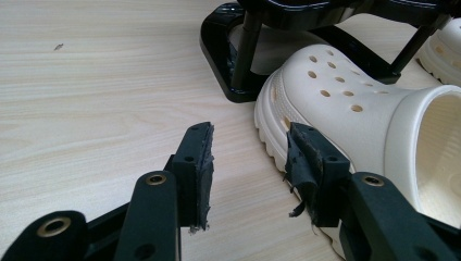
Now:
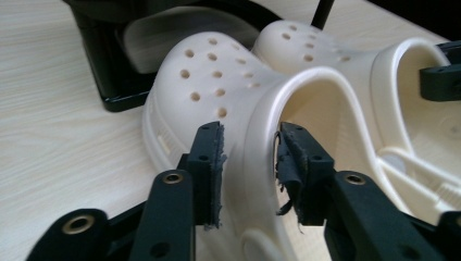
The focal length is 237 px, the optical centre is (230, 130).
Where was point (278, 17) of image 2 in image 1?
[362, 44]
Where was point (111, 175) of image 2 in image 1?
[243, 152]
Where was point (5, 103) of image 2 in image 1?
[151, 81]
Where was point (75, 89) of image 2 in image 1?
[200, 79]
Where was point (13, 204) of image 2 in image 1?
hidden
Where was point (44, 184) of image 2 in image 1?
hidden
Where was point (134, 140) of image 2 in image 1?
[255, 128]
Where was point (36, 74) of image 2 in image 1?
[168, 61]
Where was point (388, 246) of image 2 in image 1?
on the gripper
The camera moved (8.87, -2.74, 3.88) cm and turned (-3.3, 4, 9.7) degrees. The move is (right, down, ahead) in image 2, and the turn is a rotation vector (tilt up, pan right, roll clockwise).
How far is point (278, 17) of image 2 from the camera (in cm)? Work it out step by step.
Match in image 1: (362, 44)
Lens distortion: small
Corrected for the turn = (362, 44) rotated by (3.3, -4, -9.7) degrees = (327, 12)
Disparity in x = 327 - 278 = 49 px
Pixels from centre = 327 - 230 = 97 px
Depth = (focal length · move right - pixels from centre · move ahead) / disparity = (237 · 8.87 - 97 · 3.88) / 49 = (2102.19 - 376.36) / 49 = 1725.83 / 49 = 35.2 cm
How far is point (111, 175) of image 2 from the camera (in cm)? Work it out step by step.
Match in image 1: (243, 152)
Lens distortion: small
Corrected for the turn = (243, 152) rotated by (3.3, -4, -9.7) degrees = (229, 137)
Disparity in x = 229 - 111 = 118 px
Pixels from centre = 229 - 230 = -1 px
Depth = (focal length · move right - pixels from centre · move ahead) / disparity = (237 · 8.87 - (-1) · 3.88) / 118 = (2102.19 - (-3.88)) / 118 = 2106.07 / 118 = 17.8 cm
